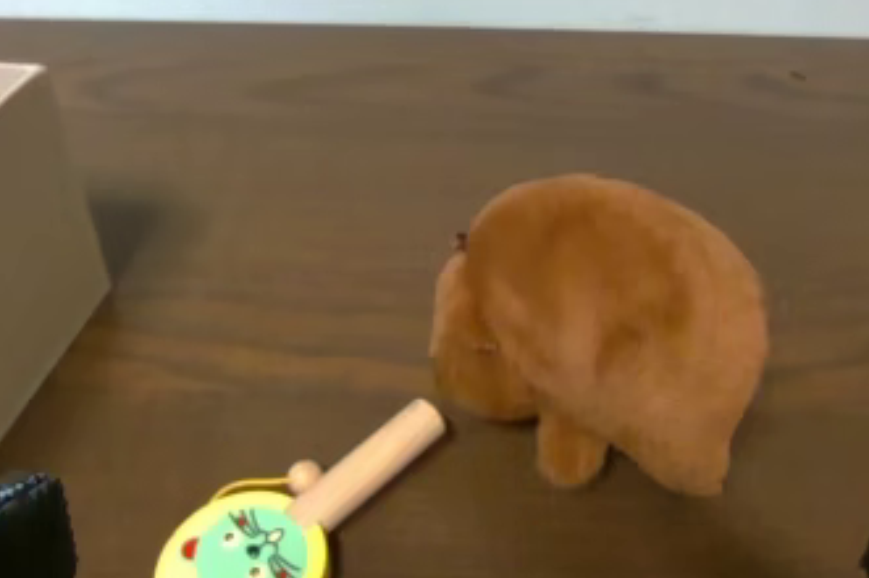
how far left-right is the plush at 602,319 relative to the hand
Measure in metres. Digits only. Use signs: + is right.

0.039

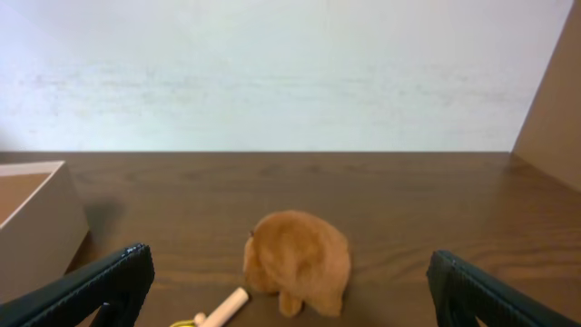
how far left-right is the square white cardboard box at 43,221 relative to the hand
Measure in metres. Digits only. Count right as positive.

-0.246

